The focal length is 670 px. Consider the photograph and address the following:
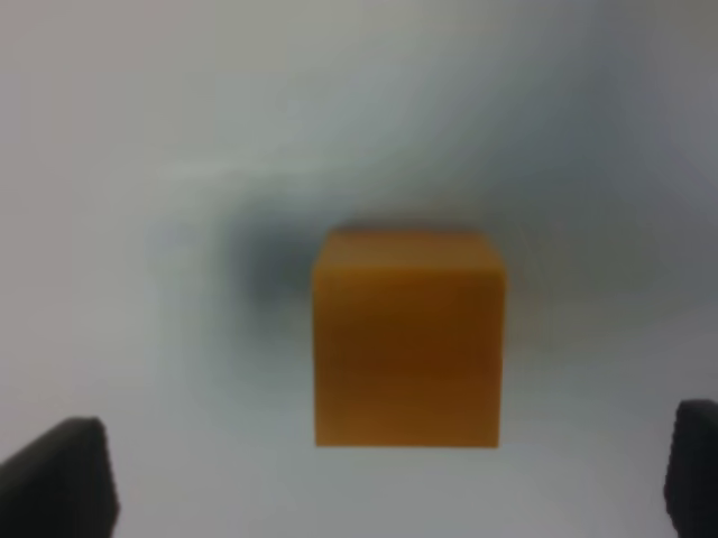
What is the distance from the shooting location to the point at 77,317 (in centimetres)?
17.9

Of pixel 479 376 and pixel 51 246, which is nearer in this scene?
pixel 479 376

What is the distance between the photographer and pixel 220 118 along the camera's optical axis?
0.17 m

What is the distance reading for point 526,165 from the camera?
16.4 centimetres

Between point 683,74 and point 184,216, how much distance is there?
124 mm

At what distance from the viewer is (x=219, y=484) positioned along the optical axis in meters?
0.18

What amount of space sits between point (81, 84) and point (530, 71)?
10.9 centimetres

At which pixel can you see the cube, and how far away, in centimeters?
[407, 335], 13.7 centimeters

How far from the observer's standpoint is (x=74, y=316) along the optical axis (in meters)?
0.18

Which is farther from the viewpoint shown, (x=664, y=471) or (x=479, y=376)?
(x=664, y=471)

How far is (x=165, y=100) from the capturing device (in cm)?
16.7

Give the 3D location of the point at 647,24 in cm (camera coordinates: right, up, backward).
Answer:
(6.7, 5.7, -15.6)

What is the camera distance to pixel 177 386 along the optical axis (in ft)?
0.59

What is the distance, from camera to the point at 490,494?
0.590ft

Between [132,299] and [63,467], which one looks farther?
[132,299]

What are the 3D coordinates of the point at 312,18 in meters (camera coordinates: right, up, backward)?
(-0.010, 0.060, -0.161)

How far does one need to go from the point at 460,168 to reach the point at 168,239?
0.249 ft

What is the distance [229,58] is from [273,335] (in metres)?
0.07
